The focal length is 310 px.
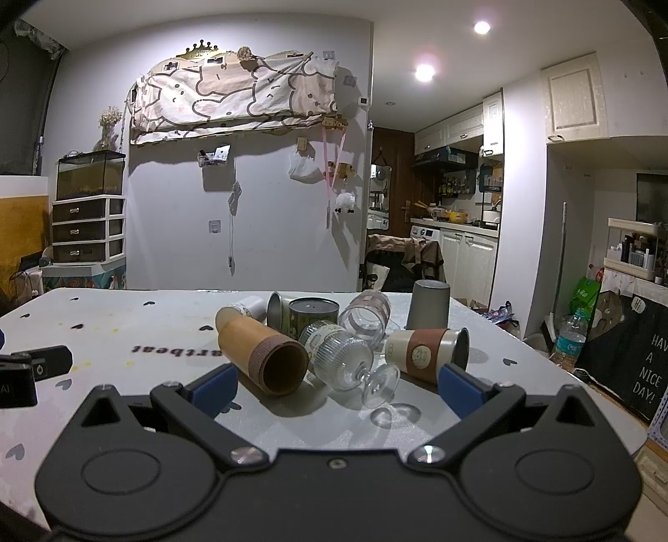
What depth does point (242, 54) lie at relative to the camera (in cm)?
101.4

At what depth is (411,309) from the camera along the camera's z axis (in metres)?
0.485

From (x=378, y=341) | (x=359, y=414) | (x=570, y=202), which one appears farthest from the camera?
(x=570, y=202)

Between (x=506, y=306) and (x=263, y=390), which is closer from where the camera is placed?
(x=263, y=390)

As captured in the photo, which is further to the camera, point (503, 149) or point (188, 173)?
point (503, 149)

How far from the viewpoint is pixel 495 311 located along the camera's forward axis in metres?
1.873

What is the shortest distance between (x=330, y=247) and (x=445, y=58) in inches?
54.14

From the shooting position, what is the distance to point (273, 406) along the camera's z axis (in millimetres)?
328

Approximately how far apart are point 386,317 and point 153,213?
3.955ft

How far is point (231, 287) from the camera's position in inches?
52.18

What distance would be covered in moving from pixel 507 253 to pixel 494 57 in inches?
48.68

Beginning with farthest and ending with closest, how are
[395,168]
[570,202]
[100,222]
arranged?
1. [395,168]
2. [570,202]
3. [100,222]

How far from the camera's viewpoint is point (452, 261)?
8.244 ft

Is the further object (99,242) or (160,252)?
(160,252)

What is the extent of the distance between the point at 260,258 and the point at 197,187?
43.0 centimetres

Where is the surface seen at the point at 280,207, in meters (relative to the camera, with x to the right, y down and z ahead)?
(-0.260, -0.350, 1.279)

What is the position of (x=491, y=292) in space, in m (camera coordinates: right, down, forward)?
(1.039, 0.022, 1.985)

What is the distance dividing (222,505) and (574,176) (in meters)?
2.073

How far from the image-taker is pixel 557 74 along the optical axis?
1.061 meters

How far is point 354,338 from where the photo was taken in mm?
360

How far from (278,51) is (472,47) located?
1.036 m

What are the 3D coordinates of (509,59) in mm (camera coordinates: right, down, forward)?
(954, -1306, 1204)

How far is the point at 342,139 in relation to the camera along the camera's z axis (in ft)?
4.015
